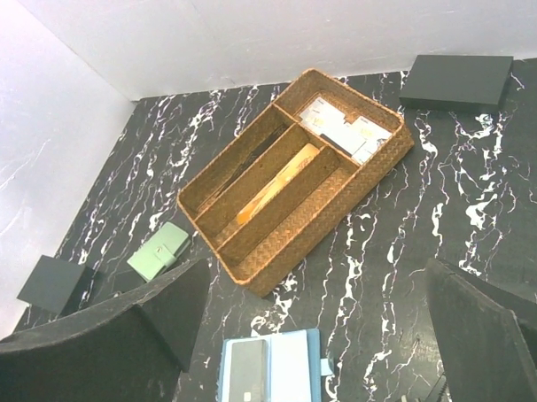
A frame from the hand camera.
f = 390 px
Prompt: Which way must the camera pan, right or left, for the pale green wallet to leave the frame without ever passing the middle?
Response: right

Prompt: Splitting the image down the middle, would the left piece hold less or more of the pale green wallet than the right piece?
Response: more

